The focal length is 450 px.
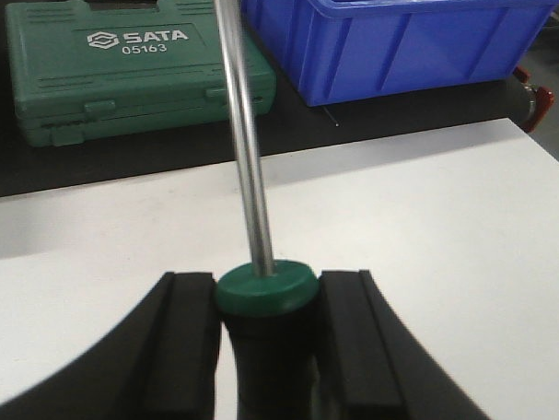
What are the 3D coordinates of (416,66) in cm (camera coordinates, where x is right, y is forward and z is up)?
(22.5, 74.5, 23.5)

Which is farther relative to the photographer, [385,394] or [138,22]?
[138,22]

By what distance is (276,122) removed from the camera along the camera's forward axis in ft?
2.301

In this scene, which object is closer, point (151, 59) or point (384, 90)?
point (151, 59)

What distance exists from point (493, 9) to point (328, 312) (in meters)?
0.771

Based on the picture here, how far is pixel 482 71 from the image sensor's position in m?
0.824

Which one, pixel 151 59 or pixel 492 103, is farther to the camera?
pixel 492 103

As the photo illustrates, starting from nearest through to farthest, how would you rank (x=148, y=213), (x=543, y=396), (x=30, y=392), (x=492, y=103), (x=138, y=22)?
(x=30, y=392) → (x=543, y=396) → (x=148, y=213) → (x=138, y=22) → (x=492, y=103)

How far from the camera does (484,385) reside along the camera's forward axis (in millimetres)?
501

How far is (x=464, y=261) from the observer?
2.016 ft

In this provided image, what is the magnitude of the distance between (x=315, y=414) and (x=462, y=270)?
552 mm

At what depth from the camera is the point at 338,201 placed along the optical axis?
65.2 cm

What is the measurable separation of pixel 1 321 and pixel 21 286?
42 millimetres

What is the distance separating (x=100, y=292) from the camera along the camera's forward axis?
502 millimetres

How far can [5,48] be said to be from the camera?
0.630m

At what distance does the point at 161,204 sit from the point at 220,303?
1.696ft

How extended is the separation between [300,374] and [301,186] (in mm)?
561

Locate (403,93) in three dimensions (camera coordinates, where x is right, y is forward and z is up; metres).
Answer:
(0.217, 0.796, 0.205)

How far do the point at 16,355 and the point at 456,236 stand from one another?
54.8 centimetres

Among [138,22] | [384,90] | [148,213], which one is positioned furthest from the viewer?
[384,90]

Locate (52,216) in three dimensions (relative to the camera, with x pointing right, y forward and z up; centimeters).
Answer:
(-27.9, 55.7, -0.8)

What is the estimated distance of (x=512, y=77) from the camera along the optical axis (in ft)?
2.915

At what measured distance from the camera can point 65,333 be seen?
46.6 centimetres
